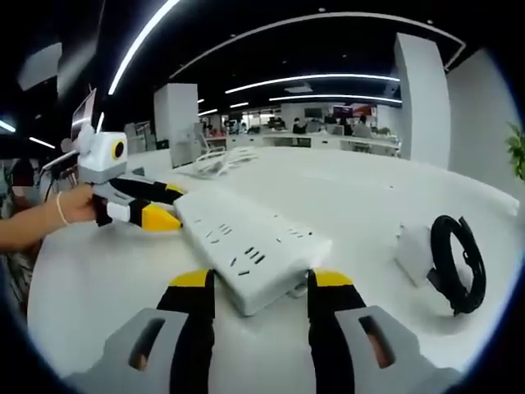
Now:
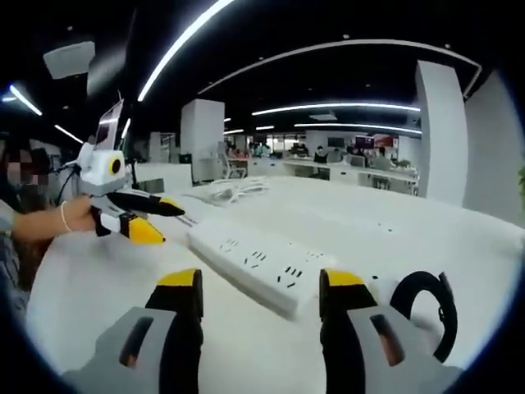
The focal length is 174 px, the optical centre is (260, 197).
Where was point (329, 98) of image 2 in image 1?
[304, 70]
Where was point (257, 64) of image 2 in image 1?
[229, 41]
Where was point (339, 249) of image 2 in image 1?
[348, 206]
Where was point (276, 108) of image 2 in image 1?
[250, 84]
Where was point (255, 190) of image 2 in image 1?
[243, 161]
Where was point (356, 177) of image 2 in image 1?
[338, 145]
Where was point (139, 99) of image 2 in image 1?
[110, 92]
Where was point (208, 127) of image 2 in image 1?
[182, 110]
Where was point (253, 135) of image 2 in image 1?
[228, 114]
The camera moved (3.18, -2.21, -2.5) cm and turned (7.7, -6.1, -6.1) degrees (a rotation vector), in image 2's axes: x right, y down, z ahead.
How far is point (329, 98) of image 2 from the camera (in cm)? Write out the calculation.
Match in image 1: (304, 70)
Lens distortion: too large to triangulate
Depth by eye ≈ 388.9 cm
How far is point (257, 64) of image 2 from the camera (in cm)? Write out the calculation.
Match in image 1: (229, 41)
Lens distortion: too large to triangulate
Depth by eye ≈ 258.4 cm
